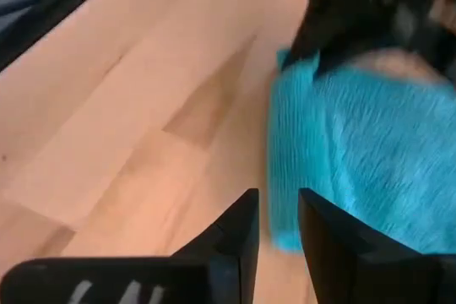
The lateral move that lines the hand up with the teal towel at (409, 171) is 9.9 centimetres to the right.
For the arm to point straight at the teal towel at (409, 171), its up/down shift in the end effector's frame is 2.4 centimetres down.
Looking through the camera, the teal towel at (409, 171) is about 19.2 centimetres away.
